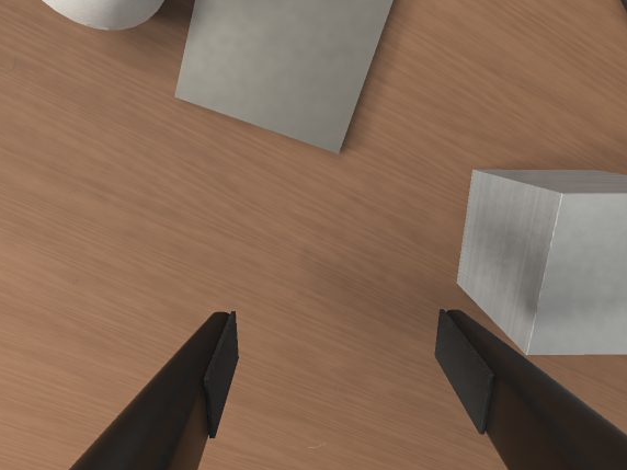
**Question:** What is the depth value of the point at column 379, row 436? (in cm) Roughly is fine. Answer in JSON.
**Answer:** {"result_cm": 22}

**Question:** Compute the depth of the tile at column 286, row 44 in camera coordinates. (in cm) Roughly is fine. Answer in JSON.
**Answer:** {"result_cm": 15}

**Question:** How far is it from the point at column 240, row 252 over to the point at column 269, row 325? (in cm) Roughly is fine. Answer in JSON.
**Answer:** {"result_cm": 5}

**Question:** Can you estimate how far the point at column 568, row 116 is from the cube at column 567, row 260? (in cm) Roughly is fine. Answer in JSON.
**Answer:** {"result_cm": 9}

**Question:** Estimate how far the point at column 379, row 436 lies from the tile at column 286, row 44 in the physical scene. (in cm) Roughly is fine. Answer in JSON.
**Answer:** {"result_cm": 23}

**Question:** Which one is closer to the lens, the cube at column 567, row 260 or the point at column 130, row 296, in this image? Answer in JSON.
**Answer:** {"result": "cube at column 567, row 260"}

**Question:** What's the camera's distance to the point at column 568, row 116? (in cm) Roughly is fine. Answer in JSON.
**Answer:** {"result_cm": 17}

